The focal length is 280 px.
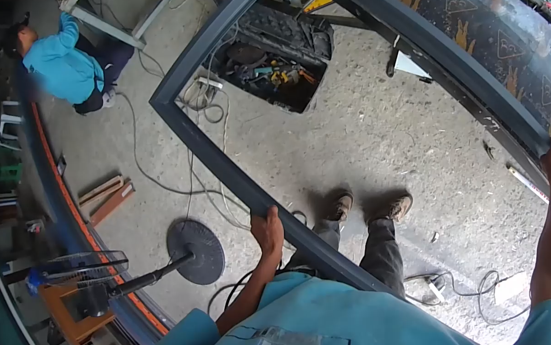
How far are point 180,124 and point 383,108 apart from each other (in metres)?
0.962

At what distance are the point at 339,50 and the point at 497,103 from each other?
959 millimetres

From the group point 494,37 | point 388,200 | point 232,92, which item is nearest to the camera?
point 494,37

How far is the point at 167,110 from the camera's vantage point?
656mm

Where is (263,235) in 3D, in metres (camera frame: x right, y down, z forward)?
(-0.027, 0.121, 0.541)

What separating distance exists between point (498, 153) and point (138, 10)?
237.8 centimetres

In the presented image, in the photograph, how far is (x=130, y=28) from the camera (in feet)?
5.025

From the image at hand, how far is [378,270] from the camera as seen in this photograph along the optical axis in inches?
26.69

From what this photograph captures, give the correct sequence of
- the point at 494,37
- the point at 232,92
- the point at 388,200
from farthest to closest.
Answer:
1. the point at 232,92
2. the point at 388,200
3. the point at 494,37

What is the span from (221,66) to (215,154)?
87.8cm

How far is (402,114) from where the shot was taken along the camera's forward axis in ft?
3.970

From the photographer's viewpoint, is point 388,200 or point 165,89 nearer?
point 165,89

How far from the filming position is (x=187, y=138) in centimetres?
63.6

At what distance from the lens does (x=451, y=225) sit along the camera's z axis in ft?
3.872

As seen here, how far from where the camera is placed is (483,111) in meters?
0.493

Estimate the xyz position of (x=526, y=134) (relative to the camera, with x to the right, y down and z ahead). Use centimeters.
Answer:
(55.3, -7.5, 43.8)

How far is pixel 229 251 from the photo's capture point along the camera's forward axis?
147.9cm

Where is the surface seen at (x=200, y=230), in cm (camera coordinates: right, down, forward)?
(-42.2, 31.6, 149.7)

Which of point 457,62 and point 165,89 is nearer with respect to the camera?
point 457,62

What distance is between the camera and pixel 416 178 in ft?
3.962

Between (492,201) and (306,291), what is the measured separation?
4.139 ft

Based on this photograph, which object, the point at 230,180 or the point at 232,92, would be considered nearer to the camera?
the point at 230,180

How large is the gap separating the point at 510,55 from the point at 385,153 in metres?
0.830
